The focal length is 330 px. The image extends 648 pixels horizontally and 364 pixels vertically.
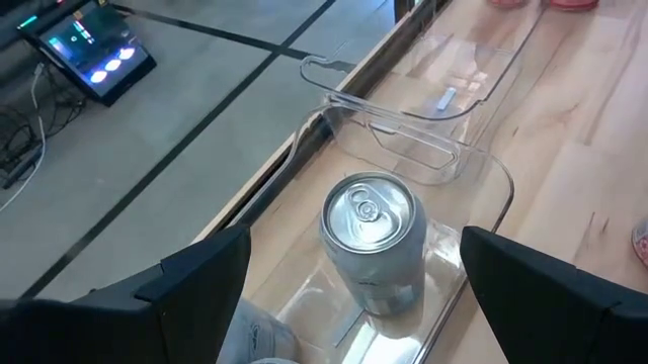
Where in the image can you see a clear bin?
(476, 203)

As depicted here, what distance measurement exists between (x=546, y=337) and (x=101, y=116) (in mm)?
2631

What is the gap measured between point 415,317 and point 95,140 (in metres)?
2.350

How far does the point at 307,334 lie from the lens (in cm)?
28.1

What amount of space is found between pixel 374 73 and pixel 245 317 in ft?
1.161

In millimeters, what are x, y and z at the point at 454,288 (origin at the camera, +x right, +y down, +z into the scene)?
(107, 87, 274)

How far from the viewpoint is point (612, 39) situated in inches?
15.26

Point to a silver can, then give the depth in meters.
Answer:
[372, 238], 0.183 meters

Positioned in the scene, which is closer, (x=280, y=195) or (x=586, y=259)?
(x=586, y=259)

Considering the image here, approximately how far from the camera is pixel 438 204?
32.0 centimetres

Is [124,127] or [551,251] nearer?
[551,251]

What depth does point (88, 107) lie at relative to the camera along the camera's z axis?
2.246 metres

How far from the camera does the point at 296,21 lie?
7.340ft

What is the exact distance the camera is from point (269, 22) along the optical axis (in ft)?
7.585

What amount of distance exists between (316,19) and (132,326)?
2410mm

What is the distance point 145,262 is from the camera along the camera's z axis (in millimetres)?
1427

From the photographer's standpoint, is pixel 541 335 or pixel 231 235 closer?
pixel 541 335

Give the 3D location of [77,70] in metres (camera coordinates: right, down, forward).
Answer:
(-1.542, -0.710, 2.002)

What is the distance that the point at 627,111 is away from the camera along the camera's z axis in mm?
330
